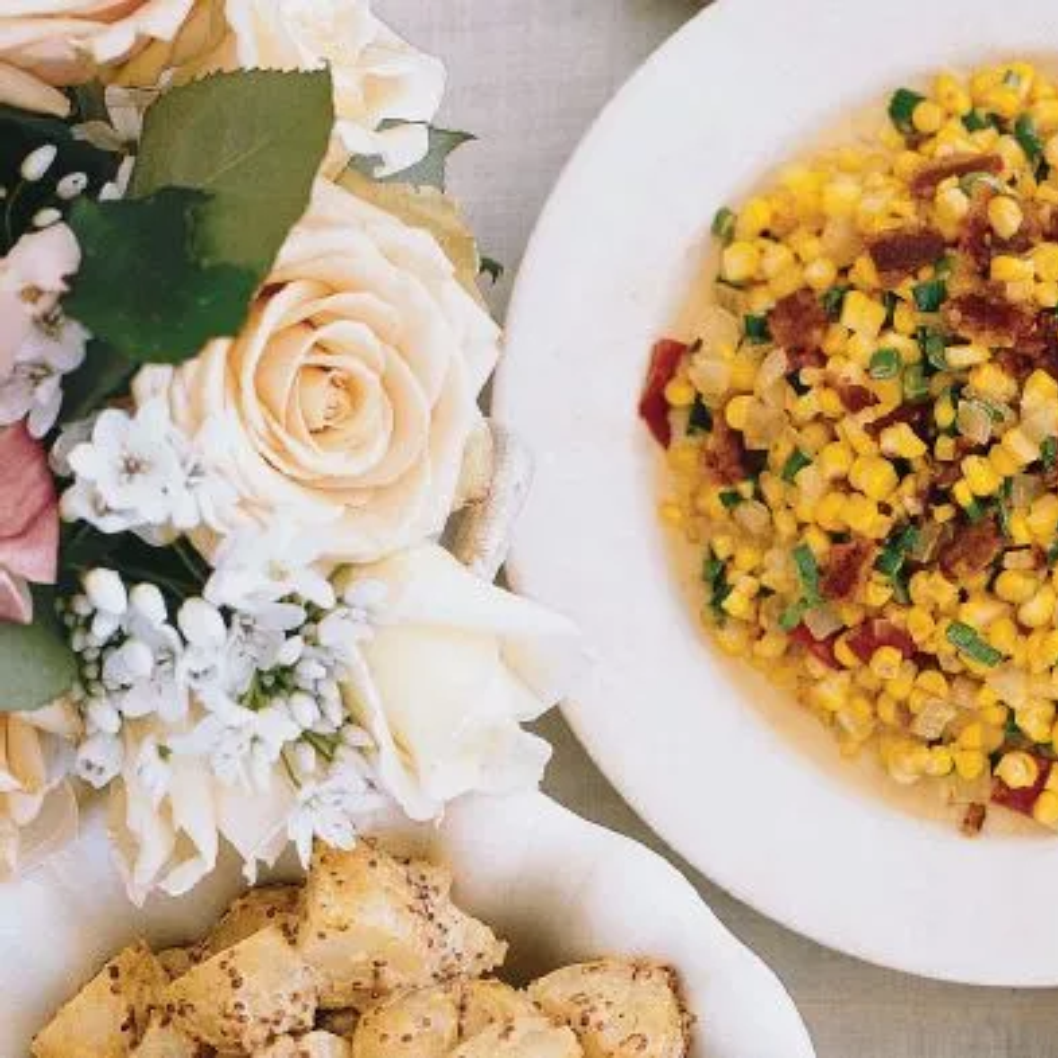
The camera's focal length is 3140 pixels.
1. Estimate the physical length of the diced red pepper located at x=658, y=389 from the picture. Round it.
About 0.03 m.
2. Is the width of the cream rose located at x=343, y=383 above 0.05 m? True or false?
True.
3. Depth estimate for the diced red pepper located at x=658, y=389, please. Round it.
About 0.88 m.
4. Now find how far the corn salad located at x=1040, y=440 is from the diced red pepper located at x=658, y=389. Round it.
About 0.12 m.
